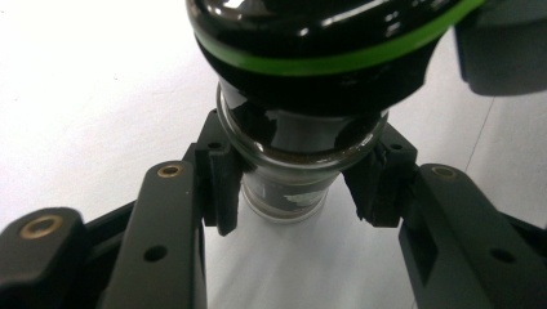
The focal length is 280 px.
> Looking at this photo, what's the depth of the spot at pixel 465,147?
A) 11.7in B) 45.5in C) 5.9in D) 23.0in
C) 5.9in
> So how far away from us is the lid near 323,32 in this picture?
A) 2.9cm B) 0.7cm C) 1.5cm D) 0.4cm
A) 2.9cm
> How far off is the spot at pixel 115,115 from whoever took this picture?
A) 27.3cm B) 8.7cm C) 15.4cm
C) 15.4cm
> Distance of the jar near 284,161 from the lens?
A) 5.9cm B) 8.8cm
A) 5.9cm
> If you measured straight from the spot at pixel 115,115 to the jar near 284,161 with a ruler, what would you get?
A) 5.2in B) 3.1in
A) 5.2in
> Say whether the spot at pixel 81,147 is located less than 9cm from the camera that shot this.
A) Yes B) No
B) No
